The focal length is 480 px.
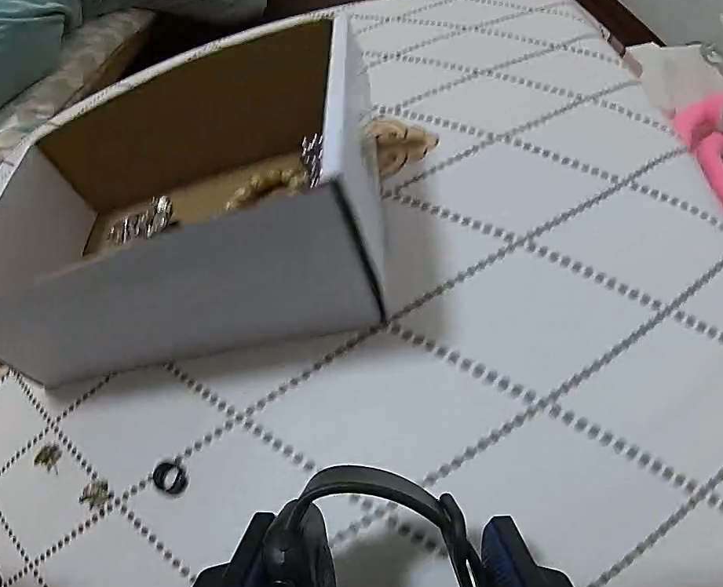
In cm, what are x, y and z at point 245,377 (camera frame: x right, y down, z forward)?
(-4.4, 3.0, 17.6)

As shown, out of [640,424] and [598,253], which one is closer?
[640,424]

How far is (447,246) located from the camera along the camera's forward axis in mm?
188

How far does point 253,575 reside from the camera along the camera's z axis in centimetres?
7.7

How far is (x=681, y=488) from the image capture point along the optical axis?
0.383ft

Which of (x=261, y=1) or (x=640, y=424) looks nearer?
(x=640, y=424)

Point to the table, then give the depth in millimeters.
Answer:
[582, 309], 160 millimeters

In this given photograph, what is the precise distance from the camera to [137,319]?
16.1 centimetres

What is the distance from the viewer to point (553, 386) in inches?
5.76

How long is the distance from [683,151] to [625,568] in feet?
0.636

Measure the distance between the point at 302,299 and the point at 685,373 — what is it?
0.133m

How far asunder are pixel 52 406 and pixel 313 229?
0.164 m

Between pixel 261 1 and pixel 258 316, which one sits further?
pixel 261 1

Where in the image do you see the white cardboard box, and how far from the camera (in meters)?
(198, 293), 0.151 meters

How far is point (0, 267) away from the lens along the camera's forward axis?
0.603ft

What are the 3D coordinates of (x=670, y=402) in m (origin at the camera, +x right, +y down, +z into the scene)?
(0.102, 0.031, 0.133)

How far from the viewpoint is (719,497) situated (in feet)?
0.364

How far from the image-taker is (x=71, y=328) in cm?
16.1

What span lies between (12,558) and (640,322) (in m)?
0.284
